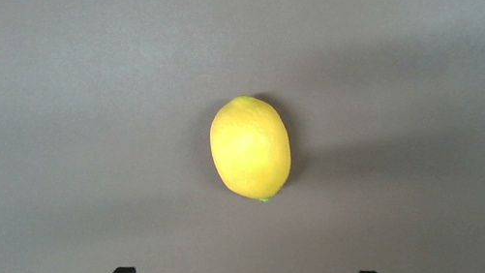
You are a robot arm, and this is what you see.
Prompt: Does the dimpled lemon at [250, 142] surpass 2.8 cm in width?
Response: Yes.

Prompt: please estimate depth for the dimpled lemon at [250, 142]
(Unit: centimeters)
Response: Around 27 cm.

